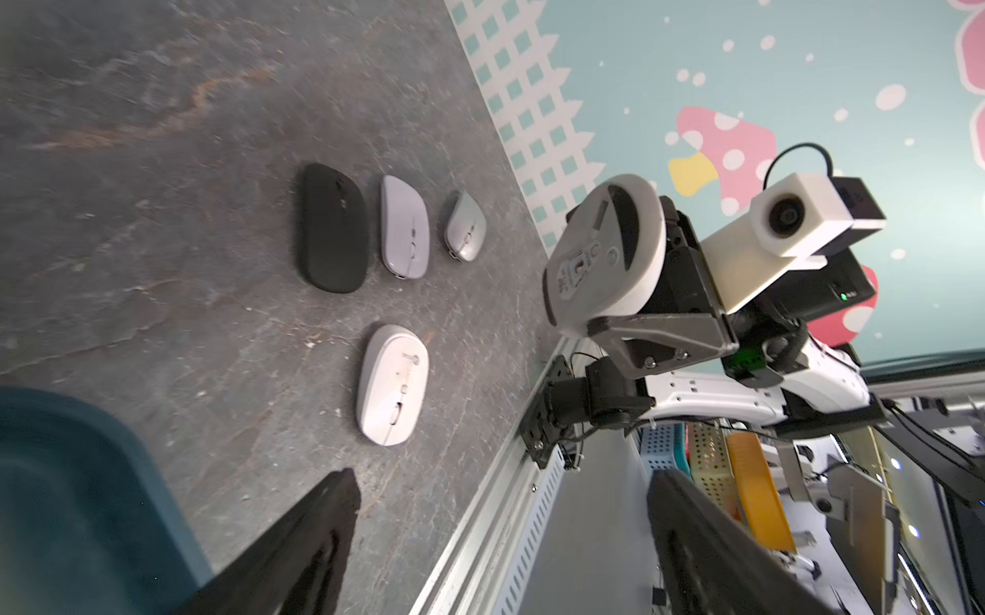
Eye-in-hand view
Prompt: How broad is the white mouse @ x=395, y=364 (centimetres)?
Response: Approx. 5.7 cm

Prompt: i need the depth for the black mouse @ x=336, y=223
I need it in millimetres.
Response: Approx. 291 mm

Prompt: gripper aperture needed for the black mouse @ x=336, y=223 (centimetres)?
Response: Approx. 5.5 cm

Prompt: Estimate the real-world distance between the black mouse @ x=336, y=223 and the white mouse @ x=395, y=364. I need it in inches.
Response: Approx. 4.8 in

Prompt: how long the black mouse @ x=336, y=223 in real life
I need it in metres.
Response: Approx. 0.105 m

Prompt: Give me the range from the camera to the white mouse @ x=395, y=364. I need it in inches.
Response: Approx. 11.5 in

